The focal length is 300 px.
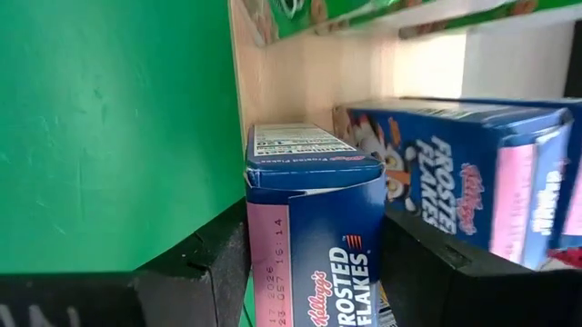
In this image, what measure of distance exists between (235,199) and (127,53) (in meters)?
0.192

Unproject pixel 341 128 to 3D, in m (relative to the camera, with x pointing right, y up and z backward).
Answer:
(0.037, 0.024, -0.211)

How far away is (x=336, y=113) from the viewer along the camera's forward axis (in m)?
0.214

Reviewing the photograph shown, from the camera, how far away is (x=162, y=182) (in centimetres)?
32.3

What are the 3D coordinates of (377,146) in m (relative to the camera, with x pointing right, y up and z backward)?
(0.053, 0.009, -0.178)

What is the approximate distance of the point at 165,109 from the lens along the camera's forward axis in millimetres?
308

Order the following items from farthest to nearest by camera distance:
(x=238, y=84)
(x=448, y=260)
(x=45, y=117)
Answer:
(x=45, y=117) > (x=238, y=84) > (x=448, y=260)

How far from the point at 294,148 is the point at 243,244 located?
0.037m

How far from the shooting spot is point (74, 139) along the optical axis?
0.284m

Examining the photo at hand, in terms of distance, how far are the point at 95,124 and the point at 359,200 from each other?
0.977ft

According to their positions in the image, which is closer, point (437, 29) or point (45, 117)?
point (437, 29)

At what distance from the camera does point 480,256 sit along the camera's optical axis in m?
0.064

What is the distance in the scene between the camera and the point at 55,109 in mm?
273

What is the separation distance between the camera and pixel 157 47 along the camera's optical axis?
0.293 metres

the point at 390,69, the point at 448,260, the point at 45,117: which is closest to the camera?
the point at 448,260

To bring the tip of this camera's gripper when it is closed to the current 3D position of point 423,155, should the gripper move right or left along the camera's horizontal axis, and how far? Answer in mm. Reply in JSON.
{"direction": "right", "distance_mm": 56}

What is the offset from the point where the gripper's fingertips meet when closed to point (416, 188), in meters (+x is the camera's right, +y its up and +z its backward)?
(0.057, 0.005, -0.045)

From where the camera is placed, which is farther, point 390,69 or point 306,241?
point 390,69

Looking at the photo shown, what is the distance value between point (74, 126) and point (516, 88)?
2.159m

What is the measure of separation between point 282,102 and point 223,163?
16.6 cm

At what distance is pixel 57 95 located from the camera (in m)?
0.272

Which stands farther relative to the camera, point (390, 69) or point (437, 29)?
point (390, 69)

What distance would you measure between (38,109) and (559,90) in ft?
8.456

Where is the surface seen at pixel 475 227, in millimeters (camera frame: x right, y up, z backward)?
(81, -28, -127)

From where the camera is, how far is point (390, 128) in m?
0.165

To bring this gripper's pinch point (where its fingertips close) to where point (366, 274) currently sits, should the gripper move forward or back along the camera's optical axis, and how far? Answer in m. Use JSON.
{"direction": "back", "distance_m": 0.021}

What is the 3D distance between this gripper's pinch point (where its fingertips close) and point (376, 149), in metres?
0.087
